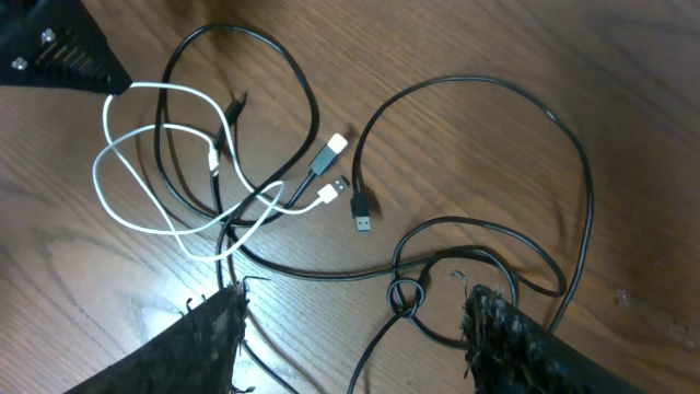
The z-distance from the camera to pixel (512, 154) is 325 mm.
The z-distance from the camera to pixel (570, 200) is 323 mm.
The z-distance from the camera to pixel (347, 337) is 329 mm.
The z-distance from the camera to pixel (39, 347) is 341 mm.
The z-distance from the camera to pixel (77, 172) is 340 mm.
The z-distance from the camera to pixel (245, 378) is 333 mm.
The scene depth at pixel (397, 107) is 329 mm.
The direct distance between pixel (39, 347) and pixel (397, 107) works out to 414 mm.
